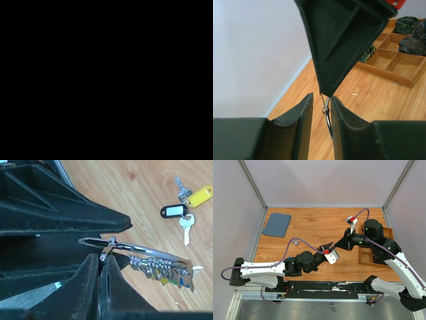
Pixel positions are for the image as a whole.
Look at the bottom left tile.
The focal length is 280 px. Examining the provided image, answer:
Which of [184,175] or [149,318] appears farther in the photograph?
[184,175]

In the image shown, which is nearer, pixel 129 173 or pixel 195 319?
pixel 195 319

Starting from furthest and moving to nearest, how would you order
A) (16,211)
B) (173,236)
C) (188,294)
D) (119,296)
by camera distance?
1. (173,236)
2. (188,294)
3. (16,211)
4. (119,296)

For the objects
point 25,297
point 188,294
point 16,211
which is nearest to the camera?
point 16,211

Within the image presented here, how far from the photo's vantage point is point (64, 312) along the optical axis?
77mm

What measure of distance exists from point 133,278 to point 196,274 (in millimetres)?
109

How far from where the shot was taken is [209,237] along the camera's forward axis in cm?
44.9

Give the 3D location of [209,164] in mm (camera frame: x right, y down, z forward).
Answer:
(176, -129, 474)

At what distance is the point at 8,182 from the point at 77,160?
1.559 feet

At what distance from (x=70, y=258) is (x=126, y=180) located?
0.410 metres

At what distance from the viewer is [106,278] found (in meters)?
0.110

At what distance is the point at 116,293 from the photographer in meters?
0.093

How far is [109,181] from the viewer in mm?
568

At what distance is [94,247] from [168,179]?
0.368 metres

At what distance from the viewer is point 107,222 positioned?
0.148 metres

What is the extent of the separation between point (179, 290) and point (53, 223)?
355mm

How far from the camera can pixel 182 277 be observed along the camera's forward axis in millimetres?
163

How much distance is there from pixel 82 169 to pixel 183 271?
48.7 centimetres

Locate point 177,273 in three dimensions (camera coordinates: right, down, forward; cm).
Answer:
(4.1, 1.9, 16.3)

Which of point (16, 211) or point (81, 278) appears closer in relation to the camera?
point (81, 278)

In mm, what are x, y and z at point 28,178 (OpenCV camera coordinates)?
(-50, -39, 181)

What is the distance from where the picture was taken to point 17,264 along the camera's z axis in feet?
0.520

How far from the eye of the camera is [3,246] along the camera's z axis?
0.590 feet
